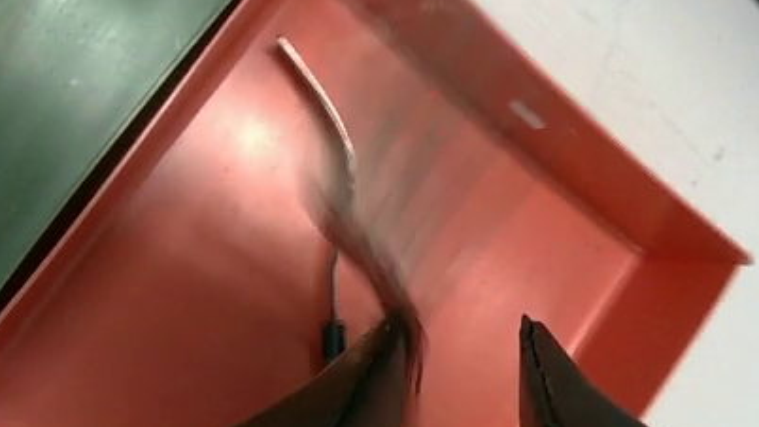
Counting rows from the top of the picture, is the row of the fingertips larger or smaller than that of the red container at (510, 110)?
larger
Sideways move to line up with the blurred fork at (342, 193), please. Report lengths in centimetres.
left by 4.8 centimetres
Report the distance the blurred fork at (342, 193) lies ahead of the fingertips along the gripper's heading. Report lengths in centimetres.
10.5 centimetres
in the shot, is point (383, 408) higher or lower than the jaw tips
lower
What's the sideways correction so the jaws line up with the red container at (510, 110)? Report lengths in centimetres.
right by 1.2 centimetres
